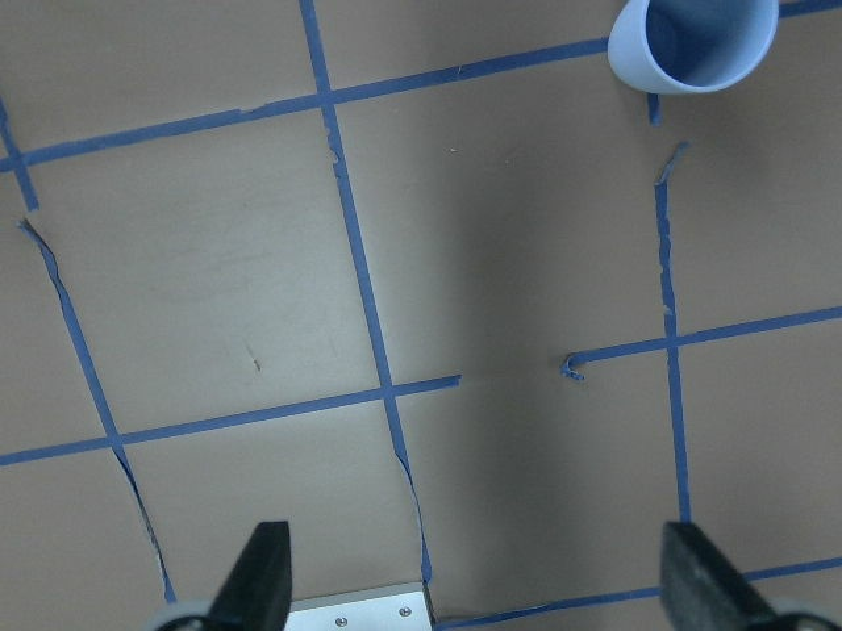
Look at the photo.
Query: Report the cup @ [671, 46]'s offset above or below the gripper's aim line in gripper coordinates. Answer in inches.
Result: 9.1 inches up
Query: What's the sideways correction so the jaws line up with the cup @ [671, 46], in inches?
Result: 6.9 inches right
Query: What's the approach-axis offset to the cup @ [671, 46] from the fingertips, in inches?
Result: 12.8 inches
